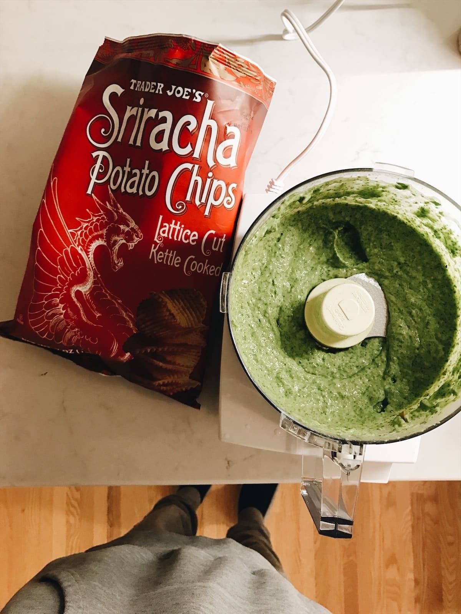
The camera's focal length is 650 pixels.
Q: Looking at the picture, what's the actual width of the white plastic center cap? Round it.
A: 5 cm.
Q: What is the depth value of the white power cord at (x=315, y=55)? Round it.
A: 57 cm.
